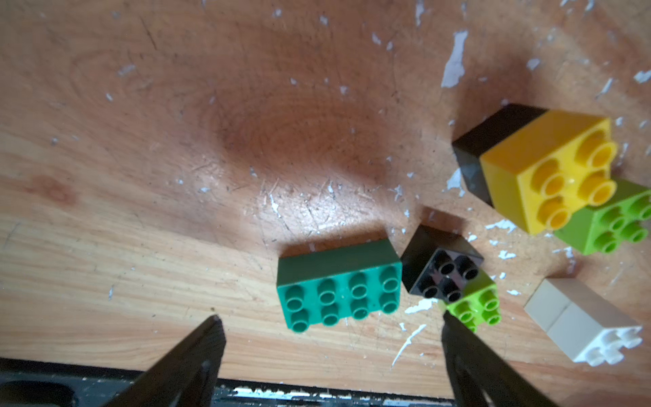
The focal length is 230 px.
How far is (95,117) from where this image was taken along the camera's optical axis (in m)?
0.086

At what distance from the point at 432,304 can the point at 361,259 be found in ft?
0.279

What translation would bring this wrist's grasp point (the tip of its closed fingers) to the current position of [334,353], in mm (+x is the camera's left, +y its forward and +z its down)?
(-4, 80, 62)

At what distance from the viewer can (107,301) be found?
0.402ft

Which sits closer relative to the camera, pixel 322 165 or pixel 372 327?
pixel 322 165

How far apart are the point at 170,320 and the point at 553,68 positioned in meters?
0.234

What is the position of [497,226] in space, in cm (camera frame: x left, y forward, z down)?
(-10.5, 14.2, 1.7)

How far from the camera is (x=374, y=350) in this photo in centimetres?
18.1

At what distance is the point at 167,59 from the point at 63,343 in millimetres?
165

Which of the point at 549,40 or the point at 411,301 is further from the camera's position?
the point at 411,301

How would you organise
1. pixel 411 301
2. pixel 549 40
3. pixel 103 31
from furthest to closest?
1. pixel 411 301
2. pixel 549 40
3. pixel 103 31

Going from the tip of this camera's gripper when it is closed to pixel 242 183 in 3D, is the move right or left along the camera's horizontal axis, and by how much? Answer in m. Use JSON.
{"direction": "left", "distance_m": 0.040}

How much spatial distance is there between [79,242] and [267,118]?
10.5 cm

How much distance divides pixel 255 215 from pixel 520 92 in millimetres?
137

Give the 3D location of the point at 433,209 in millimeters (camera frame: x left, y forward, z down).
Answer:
(-58, 129, 6)

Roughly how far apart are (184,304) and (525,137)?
0.183 metres

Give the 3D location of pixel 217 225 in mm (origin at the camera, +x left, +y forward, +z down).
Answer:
(55, 113, 13)

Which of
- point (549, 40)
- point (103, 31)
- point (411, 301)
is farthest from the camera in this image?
point (411, 301)

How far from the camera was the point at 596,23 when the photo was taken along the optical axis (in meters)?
0.097

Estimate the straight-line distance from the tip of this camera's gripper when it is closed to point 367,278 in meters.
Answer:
0.032

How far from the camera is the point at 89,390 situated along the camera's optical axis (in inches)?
6.11

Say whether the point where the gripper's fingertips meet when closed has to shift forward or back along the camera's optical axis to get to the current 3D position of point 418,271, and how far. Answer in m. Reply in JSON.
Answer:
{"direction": "forward", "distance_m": 0.029}

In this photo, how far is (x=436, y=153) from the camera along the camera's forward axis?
4.47 inches

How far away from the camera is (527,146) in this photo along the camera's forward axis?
0.084 metres

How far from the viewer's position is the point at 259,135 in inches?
3.83

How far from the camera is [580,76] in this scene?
10.7 centimetres

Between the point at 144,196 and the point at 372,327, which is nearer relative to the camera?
the point at 144,196
